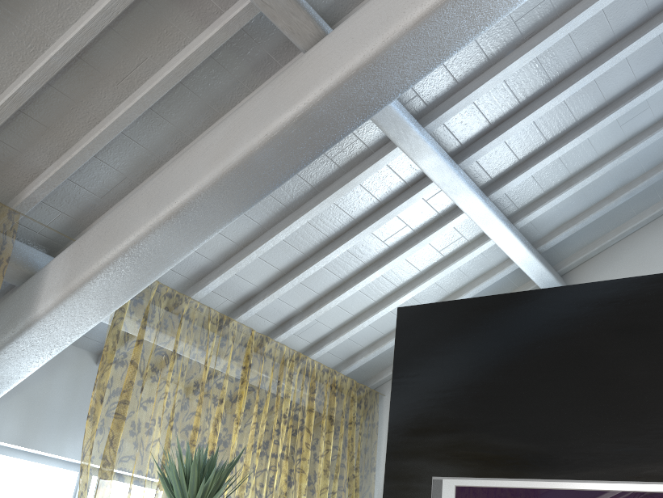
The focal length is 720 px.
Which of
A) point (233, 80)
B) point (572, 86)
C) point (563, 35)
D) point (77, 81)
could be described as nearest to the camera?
point (77, 81)

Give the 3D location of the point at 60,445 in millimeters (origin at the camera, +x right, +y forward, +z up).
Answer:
(-1720, 4561, -1245)

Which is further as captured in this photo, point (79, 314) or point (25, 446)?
point (25, 446)

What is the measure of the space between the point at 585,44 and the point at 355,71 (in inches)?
66.4

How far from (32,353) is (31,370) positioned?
0.53ft

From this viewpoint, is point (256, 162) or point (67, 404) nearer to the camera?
point (256, 162)

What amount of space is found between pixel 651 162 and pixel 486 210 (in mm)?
1384

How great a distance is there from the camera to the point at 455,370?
3909 millimetres

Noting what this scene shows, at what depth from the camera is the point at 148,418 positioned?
10175 millimetres

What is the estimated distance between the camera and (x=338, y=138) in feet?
10.5

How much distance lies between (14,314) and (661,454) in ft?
10.4

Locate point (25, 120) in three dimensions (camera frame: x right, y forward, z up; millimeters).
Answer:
(-1453, 3375, 612)

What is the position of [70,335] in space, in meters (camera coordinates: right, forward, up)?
(-1.36, 3.74, -0.45)

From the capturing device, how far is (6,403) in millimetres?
4318

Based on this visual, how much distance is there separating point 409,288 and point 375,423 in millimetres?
8927

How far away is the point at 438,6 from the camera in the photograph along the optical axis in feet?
9.25

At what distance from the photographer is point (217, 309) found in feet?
15.9

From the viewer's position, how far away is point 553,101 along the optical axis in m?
4.12

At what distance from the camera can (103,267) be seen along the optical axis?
3433mm

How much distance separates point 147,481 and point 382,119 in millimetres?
7766

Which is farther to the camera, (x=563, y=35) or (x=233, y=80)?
(x=563, y=35)

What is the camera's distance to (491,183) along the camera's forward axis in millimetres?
4625

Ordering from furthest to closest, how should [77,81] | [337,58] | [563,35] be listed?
1. [563,35]
2. [77,81]
3. [337,58]
